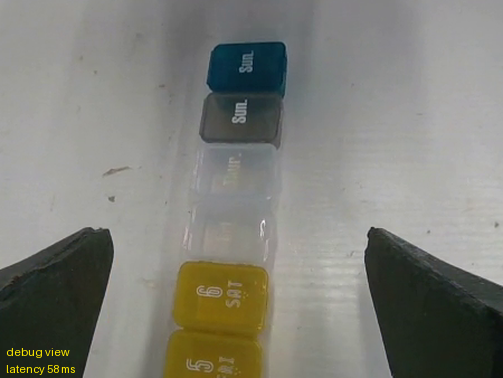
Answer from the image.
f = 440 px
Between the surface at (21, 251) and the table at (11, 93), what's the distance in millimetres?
The real-world distance between the surface at (21, 251) and the table at (11, 93) is approximately 106 mm.
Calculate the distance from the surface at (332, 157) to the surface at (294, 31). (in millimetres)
Measured point to point, the surface at (332, 157) and the surface at (294, 31) are 81 mm apart.
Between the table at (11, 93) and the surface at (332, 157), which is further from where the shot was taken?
Ranking the surface at (332, 157) and the table at (11, 93) by depth, the farther comes out as the table at (11, 93).
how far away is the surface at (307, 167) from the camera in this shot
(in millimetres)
Relative to the camera, the surface at (307, 167) sits at a depth of 224 mm.
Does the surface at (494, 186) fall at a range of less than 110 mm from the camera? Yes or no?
No
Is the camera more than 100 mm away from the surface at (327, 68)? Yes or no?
Yes
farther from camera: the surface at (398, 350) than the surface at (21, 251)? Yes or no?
No
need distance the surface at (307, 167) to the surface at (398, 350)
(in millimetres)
The surface at (398, 350) lies at a distance from the surface at (307, 167) of about 118 mm.
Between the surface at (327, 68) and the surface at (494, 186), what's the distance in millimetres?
The surface at (327, 68) and the surface at (494, 186) sit about 102 mm from each other.
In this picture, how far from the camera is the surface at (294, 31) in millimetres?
The distance from the camera to the surface at (294, 31) is 251 mm.
